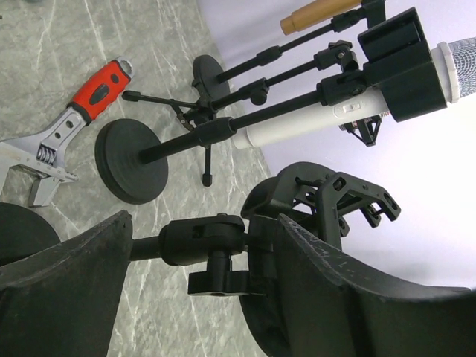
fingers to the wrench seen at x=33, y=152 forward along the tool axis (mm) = 121
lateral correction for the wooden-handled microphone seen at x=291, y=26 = right
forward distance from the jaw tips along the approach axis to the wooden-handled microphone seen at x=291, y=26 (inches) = 16
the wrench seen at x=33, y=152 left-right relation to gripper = left
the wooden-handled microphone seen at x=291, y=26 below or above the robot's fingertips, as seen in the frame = above
